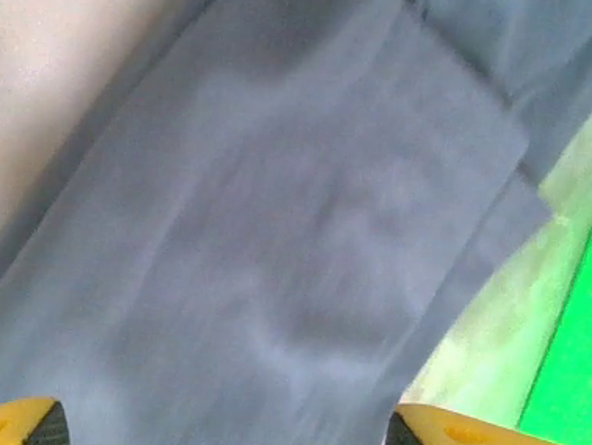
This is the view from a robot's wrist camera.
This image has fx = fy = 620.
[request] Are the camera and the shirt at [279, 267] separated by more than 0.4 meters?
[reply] No
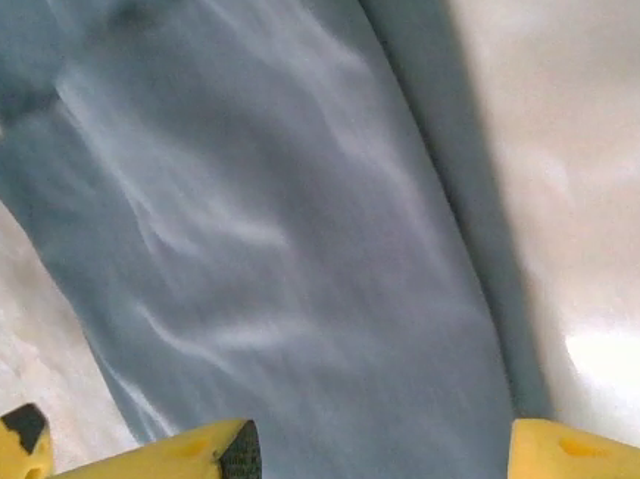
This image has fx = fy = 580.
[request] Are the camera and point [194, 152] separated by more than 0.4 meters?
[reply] No
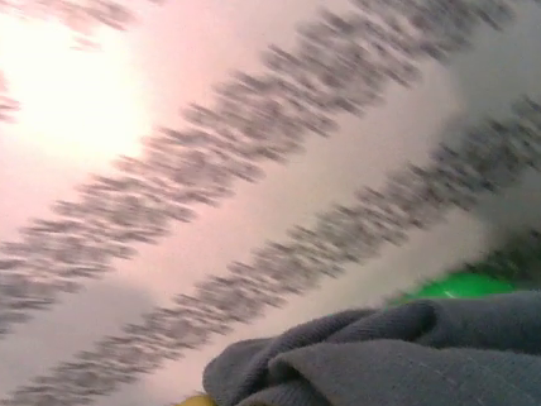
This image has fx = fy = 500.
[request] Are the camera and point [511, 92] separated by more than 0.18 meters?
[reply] Yes
